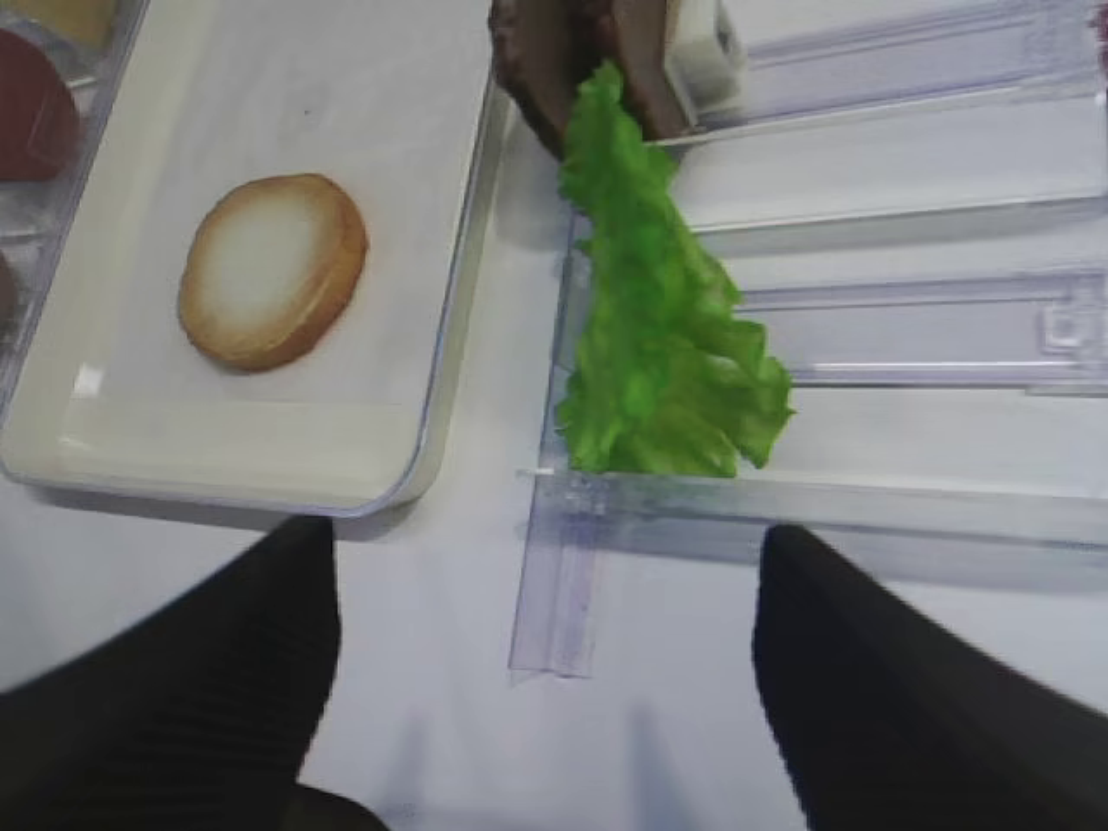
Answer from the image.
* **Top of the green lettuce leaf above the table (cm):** 10.6
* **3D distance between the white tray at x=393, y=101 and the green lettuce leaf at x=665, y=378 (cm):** 25.8
